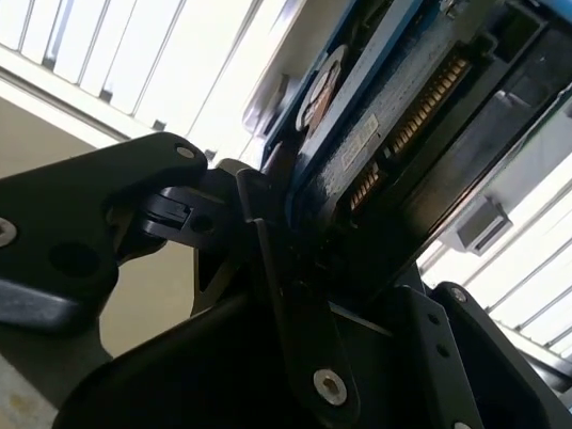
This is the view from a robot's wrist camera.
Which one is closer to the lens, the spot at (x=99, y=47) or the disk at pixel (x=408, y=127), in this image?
disk at pixel (x=408, y=127)

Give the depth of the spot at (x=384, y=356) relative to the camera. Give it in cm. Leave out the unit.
8.6

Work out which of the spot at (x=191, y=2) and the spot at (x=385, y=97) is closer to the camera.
spot at (x=385, y=97)

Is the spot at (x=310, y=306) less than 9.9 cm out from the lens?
yes

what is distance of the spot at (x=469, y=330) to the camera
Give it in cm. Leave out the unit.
10.3

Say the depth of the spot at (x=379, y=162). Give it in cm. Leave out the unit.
9.7

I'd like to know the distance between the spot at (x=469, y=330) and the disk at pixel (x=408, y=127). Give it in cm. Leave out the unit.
5.3

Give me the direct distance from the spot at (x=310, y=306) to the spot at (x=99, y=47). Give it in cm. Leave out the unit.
26.8

